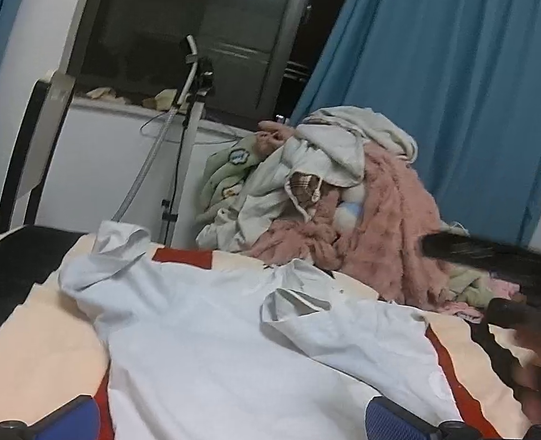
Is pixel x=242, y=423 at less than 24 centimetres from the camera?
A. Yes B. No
B.
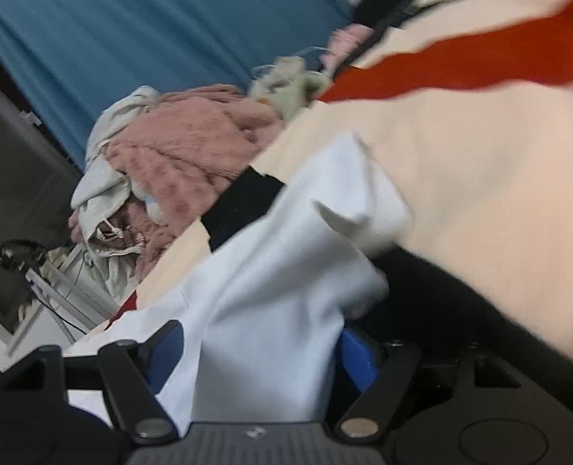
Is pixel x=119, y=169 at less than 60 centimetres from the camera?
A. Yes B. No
B.
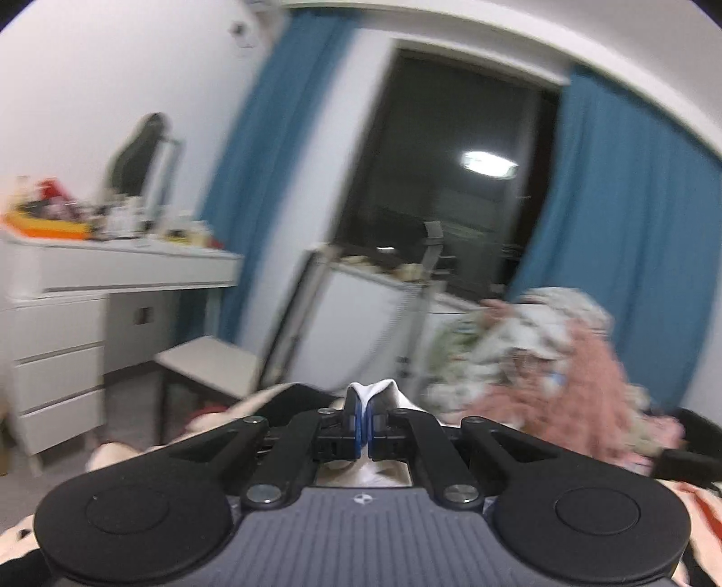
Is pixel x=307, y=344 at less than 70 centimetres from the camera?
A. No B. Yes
A.
